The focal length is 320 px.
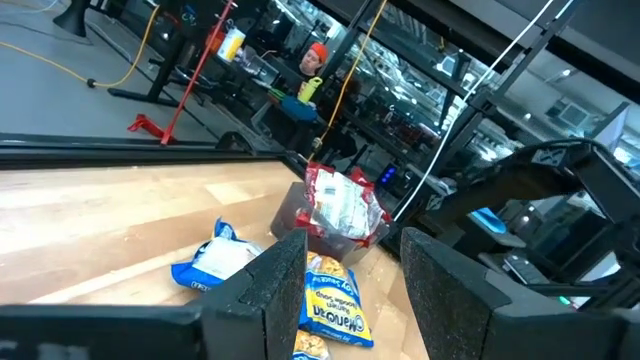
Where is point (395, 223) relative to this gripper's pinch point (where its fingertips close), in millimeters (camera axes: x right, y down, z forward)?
(166, 78, 677)

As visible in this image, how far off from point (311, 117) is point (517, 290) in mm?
2184

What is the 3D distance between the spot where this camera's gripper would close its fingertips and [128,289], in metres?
0.26

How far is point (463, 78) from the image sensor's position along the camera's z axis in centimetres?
311.4

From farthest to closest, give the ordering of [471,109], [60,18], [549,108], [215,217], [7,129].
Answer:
[549,108] > [60,18] > [7,129] > [471,109] > [215,217]

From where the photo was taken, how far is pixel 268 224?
52.8 cm

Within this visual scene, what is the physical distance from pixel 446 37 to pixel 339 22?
1.08m

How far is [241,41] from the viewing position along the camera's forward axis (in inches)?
88.21

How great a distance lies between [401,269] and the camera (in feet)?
2.35

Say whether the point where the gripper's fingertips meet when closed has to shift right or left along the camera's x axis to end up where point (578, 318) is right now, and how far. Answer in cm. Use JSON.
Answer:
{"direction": "right", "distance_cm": 2.2}

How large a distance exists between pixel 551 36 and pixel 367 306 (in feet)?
10.79

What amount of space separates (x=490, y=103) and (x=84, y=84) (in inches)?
108.04

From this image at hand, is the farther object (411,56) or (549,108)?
(549,108)

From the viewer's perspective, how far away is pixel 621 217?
324 mm

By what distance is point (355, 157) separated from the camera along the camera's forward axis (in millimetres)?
3481

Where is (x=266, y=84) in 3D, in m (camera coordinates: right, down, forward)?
(-0.384, -0.675, 2.201)

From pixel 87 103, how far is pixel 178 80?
131.9cm

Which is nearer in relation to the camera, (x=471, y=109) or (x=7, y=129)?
(x=471, y=109)

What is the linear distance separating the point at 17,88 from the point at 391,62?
2949 mm

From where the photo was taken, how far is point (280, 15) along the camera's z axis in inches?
138.07

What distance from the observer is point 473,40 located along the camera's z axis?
2.95 metres

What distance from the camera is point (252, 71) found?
2293 millimetres

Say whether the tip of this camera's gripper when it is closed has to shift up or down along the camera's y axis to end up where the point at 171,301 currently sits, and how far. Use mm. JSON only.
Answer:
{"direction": "down", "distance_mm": 90}

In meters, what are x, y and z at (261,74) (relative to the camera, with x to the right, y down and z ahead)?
(-0.443, -0.787, 2.329)

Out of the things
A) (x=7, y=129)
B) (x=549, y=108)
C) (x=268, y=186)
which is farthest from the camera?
(x=549, y=108)

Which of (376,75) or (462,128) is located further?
(376,75)

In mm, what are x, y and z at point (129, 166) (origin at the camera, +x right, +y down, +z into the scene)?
(-257, -23, 427)
